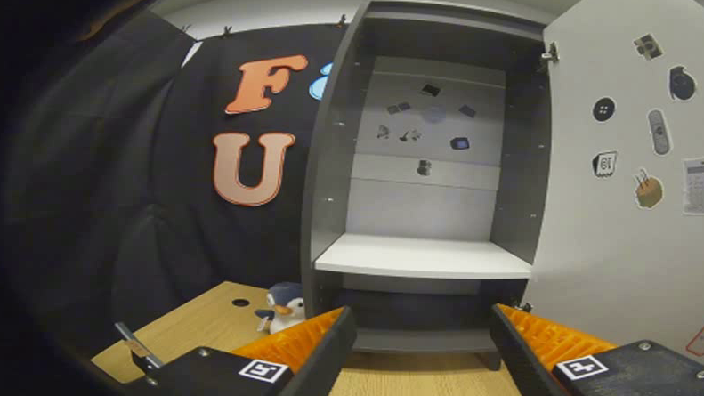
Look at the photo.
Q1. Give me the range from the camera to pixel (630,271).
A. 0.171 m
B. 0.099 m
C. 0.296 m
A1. A

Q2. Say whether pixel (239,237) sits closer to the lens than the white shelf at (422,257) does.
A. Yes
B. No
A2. B

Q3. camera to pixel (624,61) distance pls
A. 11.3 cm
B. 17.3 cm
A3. B

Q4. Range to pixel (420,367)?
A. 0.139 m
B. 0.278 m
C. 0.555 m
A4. C

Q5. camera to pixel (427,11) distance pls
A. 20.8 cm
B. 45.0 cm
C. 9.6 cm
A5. B

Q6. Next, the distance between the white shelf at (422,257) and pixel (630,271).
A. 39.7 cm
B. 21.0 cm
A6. A

